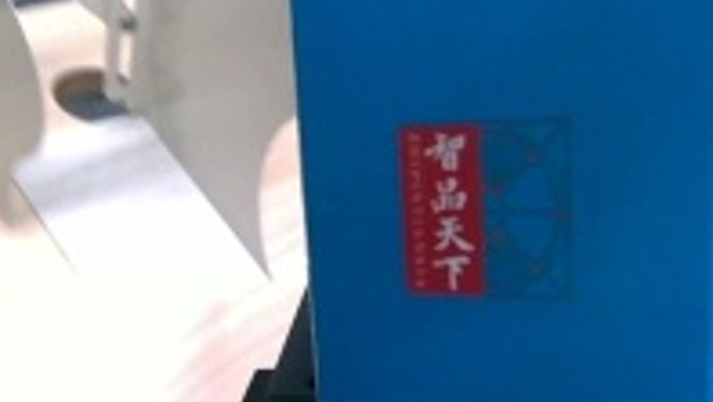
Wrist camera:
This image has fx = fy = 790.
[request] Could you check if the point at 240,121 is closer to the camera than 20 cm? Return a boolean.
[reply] False
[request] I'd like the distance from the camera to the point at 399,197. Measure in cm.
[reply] 6.7 cm.
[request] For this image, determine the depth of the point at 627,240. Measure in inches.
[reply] 2.4 in.
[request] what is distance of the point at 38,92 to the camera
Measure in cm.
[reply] 29.1 cm.
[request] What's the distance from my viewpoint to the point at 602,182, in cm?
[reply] 6.1 cm.
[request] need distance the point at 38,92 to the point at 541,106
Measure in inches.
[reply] 10.4 in.
